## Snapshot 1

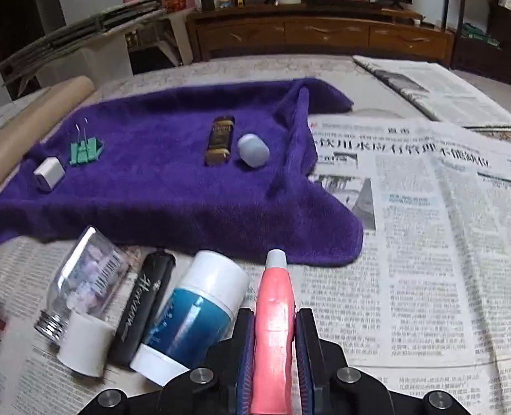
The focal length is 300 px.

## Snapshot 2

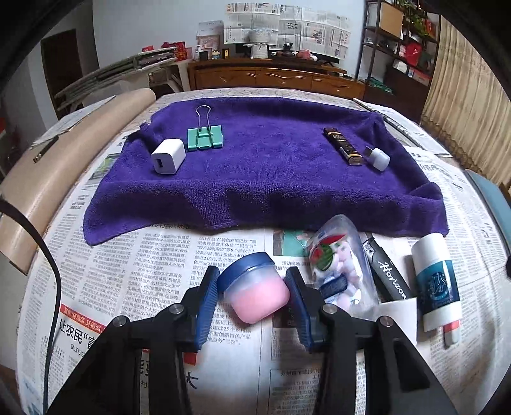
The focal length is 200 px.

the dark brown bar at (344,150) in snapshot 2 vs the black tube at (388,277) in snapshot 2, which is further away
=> dark brown bar
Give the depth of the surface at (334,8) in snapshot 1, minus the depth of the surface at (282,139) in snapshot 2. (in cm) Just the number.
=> 136.1
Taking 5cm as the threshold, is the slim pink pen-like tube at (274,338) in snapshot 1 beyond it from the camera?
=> Yep.
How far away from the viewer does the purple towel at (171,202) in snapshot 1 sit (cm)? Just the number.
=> 18.9
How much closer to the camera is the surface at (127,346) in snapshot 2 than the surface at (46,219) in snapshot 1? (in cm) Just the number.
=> 16.8
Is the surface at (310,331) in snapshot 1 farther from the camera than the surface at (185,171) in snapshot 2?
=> Nope.
